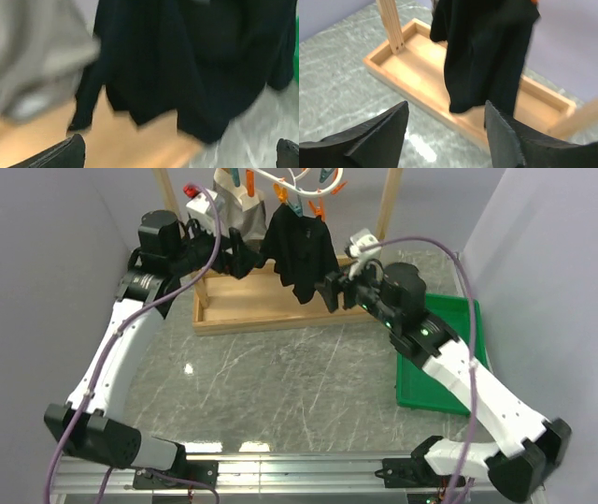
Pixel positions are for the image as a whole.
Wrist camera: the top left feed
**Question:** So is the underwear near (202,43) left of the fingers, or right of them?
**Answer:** right

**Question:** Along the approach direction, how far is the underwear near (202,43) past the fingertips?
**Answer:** 13.3 centimeters

